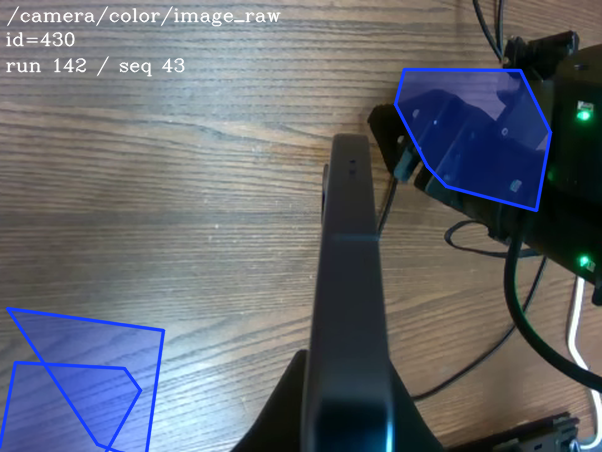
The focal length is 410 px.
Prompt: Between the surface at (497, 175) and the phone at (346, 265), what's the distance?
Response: 0.220 meters

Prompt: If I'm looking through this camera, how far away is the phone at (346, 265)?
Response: 0.077 meters

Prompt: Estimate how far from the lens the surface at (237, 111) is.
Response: 0.324 meters

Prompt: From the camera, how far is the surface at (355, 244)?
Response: 0.082 meters

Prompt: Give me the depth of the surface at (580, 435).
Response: 0.590 meters

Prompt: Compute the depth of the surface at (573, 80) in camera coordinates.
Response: 0.176 meters

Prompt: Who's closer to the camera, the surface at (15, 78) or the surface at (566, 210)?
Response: The surface at (566, 210)

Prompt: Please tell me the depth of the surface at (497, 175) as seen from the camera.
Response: 0.258 meters

